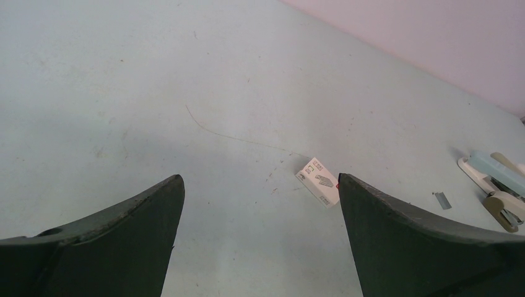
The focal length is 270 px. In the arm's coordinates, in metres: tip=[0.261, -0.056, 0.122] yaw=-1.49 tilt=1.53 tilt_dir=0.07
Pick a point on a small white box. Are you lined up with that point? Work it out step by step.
Small white box: at (316, 177)
Going straight down, the gripper lands at: (211, 243)
Gap right in the picture: about 0.108 m
Gap up in the picture: about 0.082 m
Picture right, in the arm's axes = (cos(yaw), sin(yaw)) = (cos(-1.49), sin(-1.49)) = (0.081, -0.997)
Picture up, in the arm's axes = (-sin(yaw), cos(yaw)) = (0.997, 0.081)
Move = gap right * picture right + gap up * picture up = 0.108 * (0.081, -0.997) + 0.082 * (0.997, 0.081) = (0.091, -0.101) m
Target = tip + move = (0.261, -0.056) + (0.091, -0.101) = (0.352, -0.157) m
Length of the move = sqrt(0.091^2 + (-0.101)^2) = 0.136 m
Lined up (within 0.02 m)? 0.136 >= 0.02, so no
